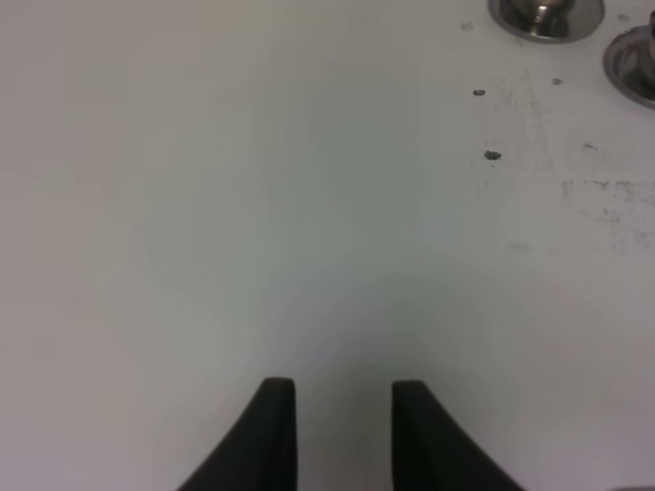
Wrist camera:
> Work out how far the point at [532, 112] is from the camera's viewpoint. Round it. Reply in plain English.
Seen from the camera, the point at [532, 112] lies at a depth of 0.47 m.
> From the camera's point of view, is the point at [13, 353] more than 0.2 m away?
yes
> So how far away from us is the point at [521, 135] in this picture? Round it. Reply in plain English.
In this image, the depth of the point at [521, 135] is roughly 0.46 m.
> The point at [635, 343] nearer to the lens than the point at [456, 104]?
yes
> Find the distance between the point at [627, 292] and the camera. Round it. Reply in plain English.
The point at [627, 292] appears at a camera distance of 0.39 m.
